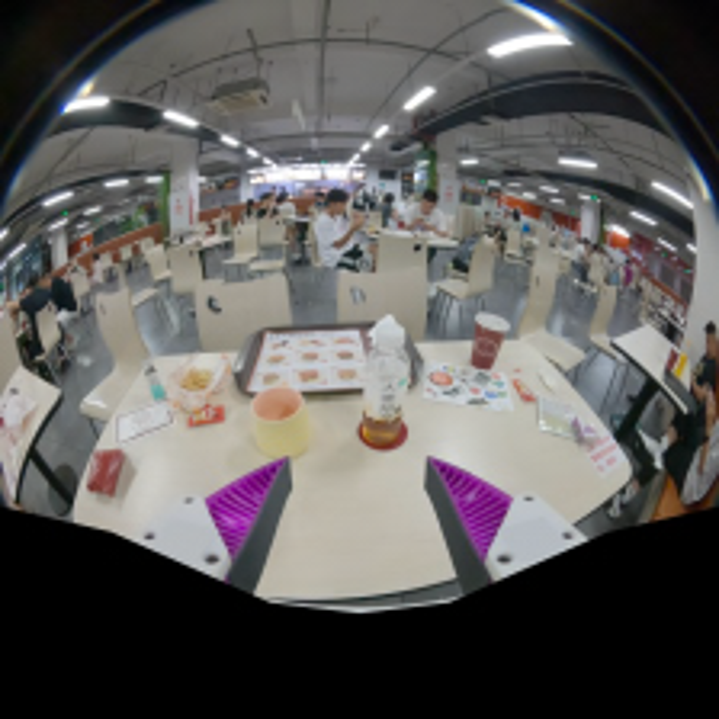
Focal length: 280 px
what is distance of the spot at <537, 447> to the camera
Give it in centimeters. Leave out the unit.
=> 44.3
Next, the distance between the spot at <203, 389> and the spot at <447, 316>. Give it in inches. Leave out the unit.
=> 104.6
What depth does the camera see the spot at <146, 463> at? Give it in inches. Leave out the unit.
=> 15.0
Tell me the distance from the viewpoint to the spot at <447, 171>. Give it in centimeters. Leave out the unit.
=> 546.1
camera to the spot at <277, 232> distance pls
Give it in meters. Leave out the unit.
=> 3.575
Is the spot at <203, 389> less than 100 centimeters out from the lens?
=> Yes
